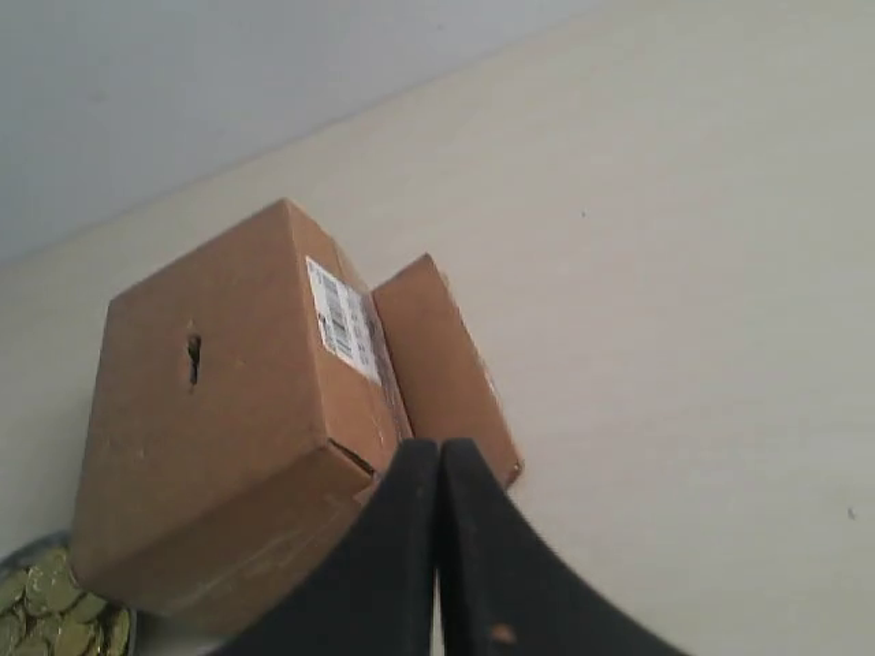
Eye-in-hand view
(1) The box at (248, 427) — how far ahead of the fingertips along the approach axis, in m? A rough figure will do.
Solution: 0.16
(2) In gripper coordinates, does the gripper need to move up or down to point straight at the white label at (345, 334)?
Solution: down
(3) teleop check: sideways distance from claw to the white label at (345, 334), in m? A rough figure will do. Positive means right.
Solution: -0.04
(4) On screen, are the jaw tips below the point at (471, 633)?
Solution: no
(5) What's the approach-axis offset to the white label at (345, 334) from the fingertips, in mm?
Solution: 217
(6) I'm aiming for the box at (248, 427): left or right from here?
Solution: left
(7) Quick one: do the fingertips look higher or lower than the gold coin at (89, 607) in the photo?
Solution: higher
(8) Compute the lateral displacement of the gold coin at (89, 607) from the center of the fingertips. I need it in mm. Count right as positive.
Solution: -200
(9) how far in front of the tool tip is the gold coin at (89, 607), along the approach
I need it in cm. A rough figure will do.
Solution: 21
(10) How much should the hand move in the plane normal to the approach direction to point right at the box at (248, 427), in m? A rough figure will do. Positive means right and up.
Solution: -0.08, -0.08
